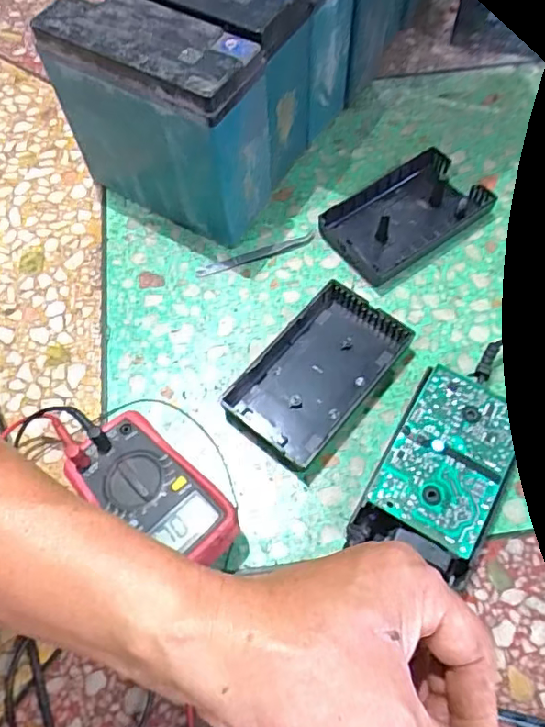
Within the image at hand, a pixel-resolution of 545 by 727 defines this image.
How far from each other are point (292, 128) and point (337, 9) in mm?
110

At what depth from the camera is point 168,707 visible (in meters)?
0.381

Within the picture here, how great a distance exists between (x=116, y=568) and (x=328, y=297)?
1.179ft

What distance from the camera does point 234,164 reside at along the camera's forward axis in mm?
474

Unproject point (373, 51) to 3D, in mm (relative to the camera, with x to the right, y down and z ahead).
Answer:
(110, -337, 622)

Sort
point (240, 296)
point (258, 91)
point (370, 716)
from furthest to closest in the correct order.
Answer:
point (240, 296) → point (258, 91) → point (370, 716)

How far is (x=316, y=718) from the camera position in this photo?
0.177 m

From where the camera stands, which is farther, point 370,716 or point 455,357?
point 455,357

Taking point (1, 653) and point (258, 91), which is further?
point (258, 91)

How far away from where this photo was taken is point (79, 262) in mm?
548

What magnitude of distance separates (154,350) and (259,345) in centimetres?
9.2

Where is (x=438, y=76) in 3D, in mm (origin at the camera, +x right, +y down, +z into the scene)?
(198, -342, 687)

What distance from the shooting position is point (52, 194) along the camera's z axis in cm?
58.9

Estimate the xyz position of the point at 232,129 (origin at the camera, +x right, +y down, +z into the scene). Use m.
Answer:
(-0.031, -0.180, 0.444)

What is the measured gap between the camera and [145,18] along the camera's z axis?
448mm

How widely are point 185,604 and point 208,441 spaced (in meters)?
0.277

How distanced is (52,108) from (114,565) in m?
0.607

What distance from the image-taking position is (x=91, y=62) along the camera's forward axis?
44.5 centimetres

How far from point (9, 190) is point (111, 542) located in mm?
513

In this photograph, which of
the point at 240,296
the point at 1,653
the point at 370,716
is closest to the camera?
the point at 370,716

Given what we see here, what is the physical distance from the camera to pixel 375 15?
0.593m

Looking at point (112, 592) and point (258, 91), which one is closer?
point (112, 592)

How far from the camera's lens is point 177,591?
0.192m
